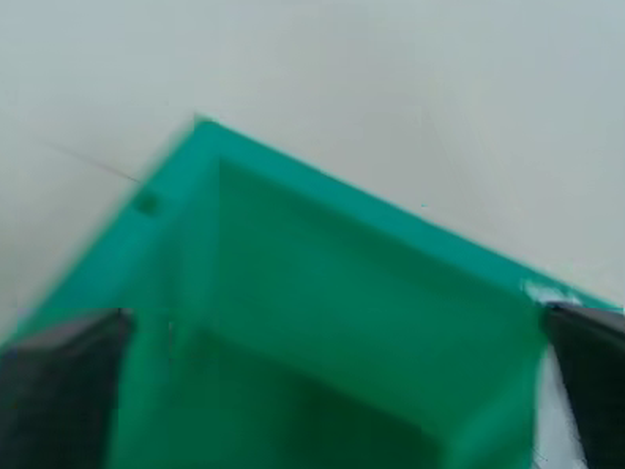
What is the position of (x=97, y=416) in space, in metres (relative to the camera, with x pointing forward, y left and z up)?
(0.082, 0.029, -0.025)

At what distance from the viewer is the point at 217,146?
0.508 feet

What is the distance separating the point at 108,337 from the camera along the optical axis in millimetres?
88

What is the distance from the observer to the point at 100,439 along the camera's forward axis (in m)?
0.08

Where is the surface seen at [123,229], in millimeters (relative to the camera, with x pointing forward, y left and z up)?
(134, 41, 1)

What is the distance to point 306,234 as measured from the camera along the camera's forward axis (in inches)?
6.35

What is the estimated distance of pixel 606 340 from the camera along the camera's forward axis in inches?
3.09

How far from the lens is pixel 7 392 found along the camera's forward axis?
66mm

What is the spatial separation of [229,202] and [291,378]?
65 mm

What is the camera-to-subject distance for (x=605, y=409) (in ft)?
0.26

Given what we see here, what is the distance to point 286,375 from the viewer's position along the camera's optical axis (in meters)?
0.20

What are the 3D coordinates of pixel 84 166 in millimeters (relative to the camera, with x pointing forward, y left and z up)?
(240, 87, 26)

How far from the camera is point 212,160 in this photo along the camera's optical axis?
15.2 centimetres
